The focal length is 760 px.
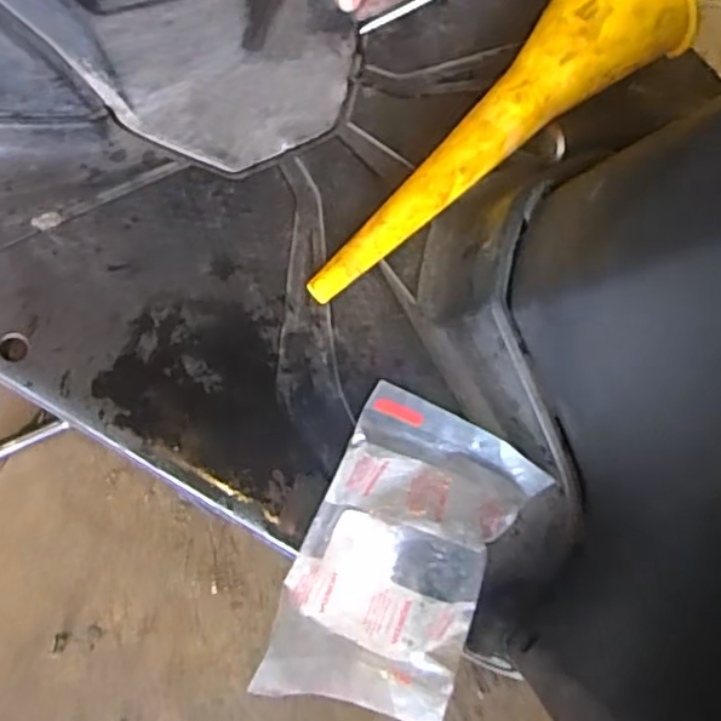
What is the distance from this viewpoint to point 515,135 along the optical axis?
0.376 meters

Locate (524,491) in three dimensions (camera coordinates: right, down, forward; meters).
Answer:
(0.077, 0.061, 0.358)

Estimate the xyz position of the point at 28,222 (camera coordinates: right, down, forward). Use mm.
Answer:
(-155, -64, 347)

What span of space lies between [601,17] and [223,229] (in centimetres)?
21.0

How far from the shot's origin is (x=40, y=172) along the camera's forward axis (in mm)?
351

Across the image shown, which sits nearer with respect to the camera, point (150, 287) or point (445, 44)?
point (150, 287)

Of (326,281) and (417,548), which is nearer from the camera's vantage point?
(417,548)

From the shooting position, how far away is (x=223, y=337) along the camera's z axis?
0.365 metres

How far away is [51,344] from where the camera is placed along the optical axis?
343mm

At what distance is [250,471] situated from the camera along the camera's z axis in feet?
1.177

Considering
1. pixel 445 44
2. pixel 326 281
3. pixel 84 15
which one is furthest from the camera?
pixel 445 44

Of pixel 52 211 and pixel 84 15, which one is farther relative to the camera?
pixel 52 211

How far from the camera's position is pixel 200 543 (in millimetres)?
613

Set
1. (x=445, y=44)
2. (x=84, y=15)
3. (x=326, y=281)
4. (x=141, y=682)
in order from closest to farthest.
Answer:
(x=84, y=15) → (x=326, y=281) → (x=445, y=44) → (x=141, y=682)

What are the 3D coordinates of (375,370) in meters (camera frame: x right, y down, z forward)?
(0.007, 0.005, 0.378)

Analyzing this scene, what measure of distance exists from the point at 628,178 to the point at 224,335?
0.632 feet

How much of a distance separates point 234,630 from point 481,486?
0.339m

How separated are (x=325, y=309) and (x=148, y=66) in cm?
13.8

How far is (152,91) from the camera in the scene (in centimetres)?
35.5

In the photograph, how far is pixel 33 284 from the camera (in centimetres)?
34.5

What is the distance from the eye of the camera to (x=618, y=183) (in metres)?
0.288

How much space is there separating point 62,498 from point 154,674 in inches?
6.21

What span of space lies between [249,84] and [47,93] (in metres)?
0.101
